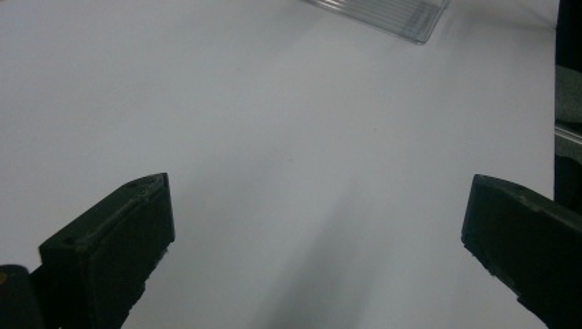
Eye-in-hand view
Pixel (192, 91) is how far from the camera? (in metres)
In camera coordinates, pixel (192, 91) has a depth of 0.243 meters.
What is the depth value of the tray? (in metres)
From the look of it, the tray is 0.337 meters from the camera.
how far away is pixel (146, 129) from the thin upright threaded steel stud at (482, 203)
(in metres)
The camera can't see the thin upright threaded steel stud from here.
Where along the depth axis is pixel (107, 181), counting from the camera? (in metres)
From the look of it, pixel (107, 181) is 0.190 meters from the camera.
